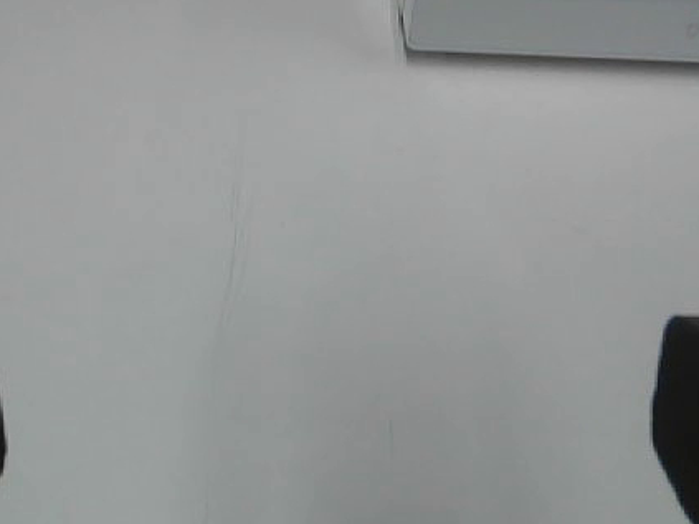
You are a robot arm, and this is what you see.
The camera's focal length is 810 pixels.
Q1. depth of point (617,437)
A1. Approximately 15.5 inches

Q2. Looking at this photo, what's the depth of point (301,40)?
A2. Approximately 21.5 inches

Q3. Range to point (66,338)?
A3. Approximately 16.2 inches

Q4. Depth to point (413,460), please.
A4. Approximately 15.1 inches

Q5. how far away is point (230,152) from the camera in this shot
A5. Approximately 19.1 inches

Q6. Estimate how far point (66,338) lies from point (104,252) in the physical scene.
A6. Approximately 2.1 inches

